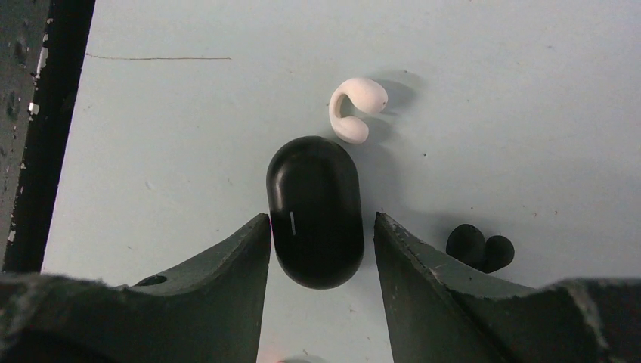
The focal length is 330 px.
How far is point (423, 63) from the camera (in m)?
0.137
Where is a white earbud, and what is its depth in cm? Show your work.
Pixel: (366, 92)
Edges: (338, 136), (370, 80)
Span in the image = √((370 - 338)² + (136 - 80)²) = 64 px
Actual span ≈ 2.7 cm
Distance from the camera = focal length · actual span / span in the image = 330 · 2.7 / 64 = 13.9 cm
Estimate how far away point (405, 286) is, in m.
0.092
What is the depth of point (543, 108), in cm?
13.3
